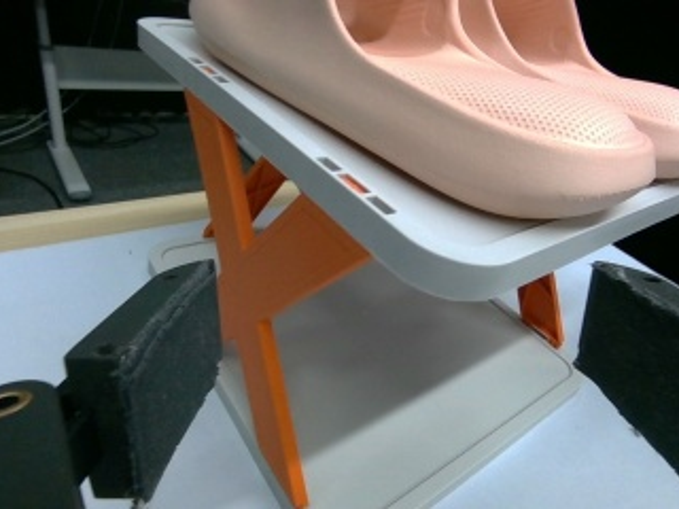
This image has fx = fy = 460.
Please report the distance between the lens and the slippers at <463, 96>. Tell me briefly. The range from the camera to the slippers at <463, 96> is 14.3 cm.
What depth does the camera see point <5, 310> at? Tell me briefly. The camera is separated from point <5, 310> by 29.5 cm.
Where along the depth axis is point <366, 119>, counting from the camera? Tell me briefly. Looking through the camera, point <366, 119> is about 15.7 cm away.
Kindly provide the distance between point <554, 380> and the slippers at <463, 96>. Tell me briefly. The actual distance between point <554, 380> and the slippers at <463, 96> is close to 25.5 cm.
